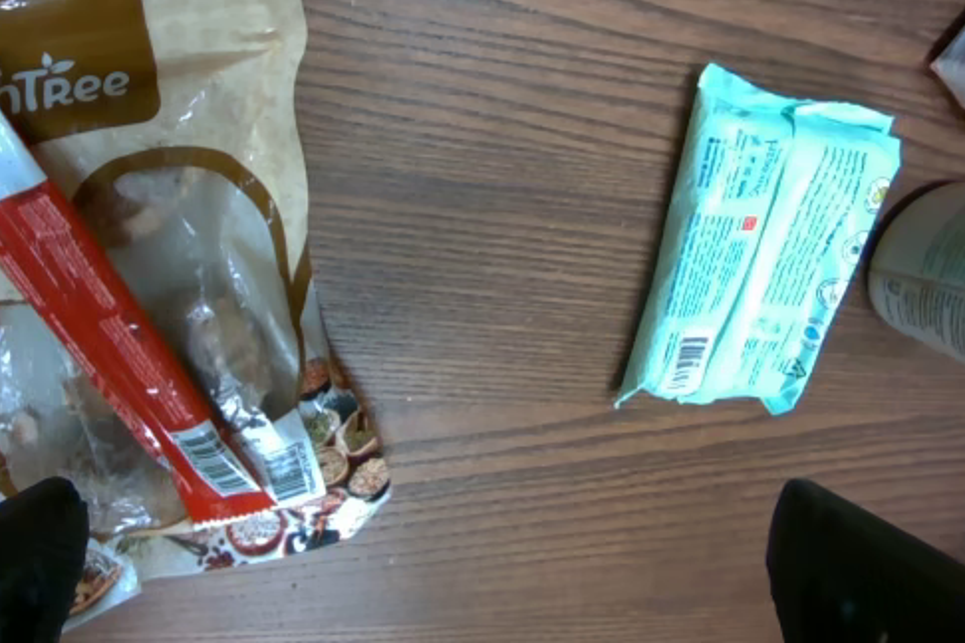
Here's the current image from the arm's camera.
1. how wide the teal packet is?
It's about 2.8 inches across.
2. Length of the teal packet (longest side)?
4.6 inches, roughly.
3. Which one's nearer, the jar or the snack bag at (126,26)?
The snack bag, I think.
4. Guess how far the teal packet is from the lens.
The camera is 8.6 inches from the teal packet.
